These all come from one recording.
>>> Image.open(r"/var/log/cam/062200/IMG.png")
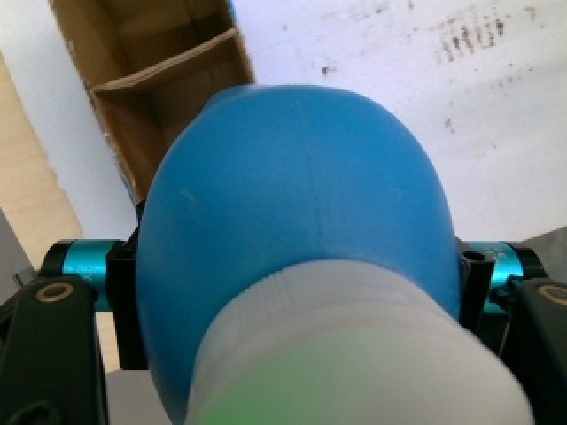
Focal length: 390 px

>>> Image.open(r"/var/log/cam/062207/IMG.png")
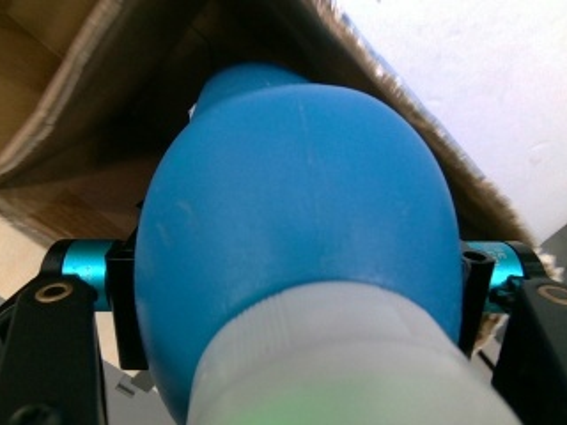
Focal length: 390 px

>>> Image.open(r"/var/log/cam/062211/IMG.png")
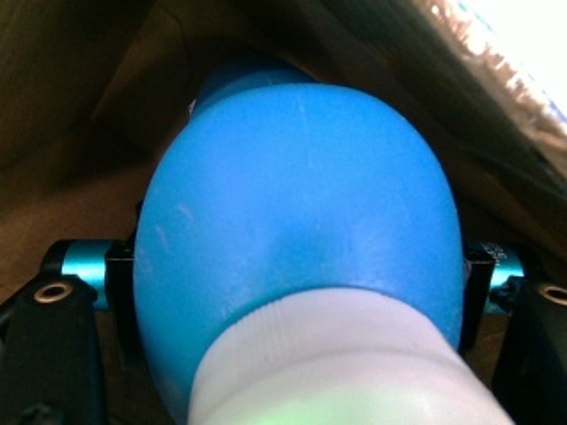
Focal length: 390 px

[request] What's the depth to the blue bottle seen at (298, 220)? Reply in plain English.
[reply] Depth: 7 cm.
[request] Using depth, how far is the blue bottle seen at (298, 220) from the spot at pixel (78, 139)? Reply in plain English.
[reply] I get 14 cm.
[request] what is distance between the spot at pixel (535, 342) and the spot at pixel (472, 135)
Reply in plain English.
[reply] Roughly 4 cm in a straight line.
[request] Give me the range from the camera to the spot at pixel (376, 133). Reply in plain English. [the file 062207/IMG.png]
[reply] It's 8 cm away.
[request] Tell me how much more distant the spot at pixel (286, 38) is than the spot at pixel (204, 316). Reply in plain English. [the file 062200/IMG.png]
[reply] My estimate is 31 cm.
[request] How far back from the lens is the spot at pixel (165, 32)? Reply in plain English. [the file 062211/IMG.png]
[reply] Roughly 19 cm from the viewpoint.
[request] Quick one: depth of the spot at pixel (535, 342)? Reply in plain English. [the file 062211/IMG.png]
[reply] The spot at pixel (535, 342) sits about 7 cm away.
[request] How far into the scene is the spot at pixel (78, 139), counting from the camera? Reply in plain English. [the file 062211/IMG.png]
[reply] 17 cm or so.
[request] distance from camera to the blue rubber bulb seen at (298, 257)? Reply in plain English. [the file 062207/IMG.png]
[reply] It's about 7 cm away.
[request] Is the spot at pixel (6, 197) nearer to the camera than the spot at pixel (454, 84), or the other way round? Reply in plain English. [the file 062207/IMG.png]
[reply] The spot at pixel (6, 197), I think.
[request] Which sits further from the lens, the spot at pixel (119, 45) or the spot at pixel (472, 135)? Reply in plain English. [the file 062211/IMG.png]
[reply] The spot at pixel (119, 45) is the more distant one.
